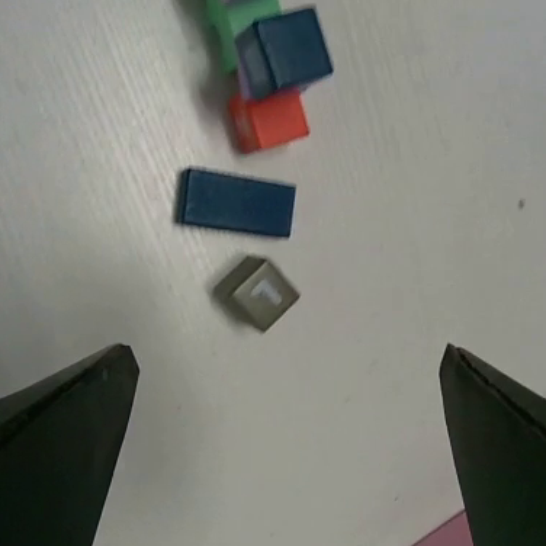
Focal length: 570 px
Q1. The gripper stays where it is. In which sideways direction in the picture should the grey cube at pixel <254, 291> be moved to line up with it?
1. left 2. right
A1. 2. right

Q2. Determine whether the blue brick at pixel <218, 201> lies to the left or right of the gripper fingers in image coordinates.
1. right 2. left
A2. 2. left

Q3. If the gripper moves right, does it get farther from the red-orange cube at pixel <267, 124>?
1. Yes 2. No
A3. 1. Yes

